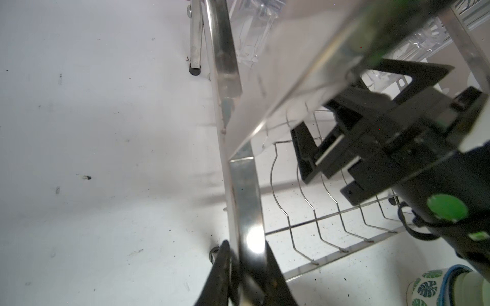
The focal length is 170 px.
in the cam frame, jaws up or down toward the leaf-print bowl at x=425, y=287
Shift down, then it points at the leaf-print bowl at x=425, y=287.
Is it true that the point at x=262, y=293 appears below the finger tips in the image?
Yes.
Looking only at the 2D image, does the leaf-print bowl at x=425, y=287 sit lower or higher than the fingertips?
In the 2D image, the leaf-print bowl at x=425, y=287 appears lower than the fingertips.
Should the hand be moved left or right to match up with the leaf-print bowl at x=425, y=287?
right
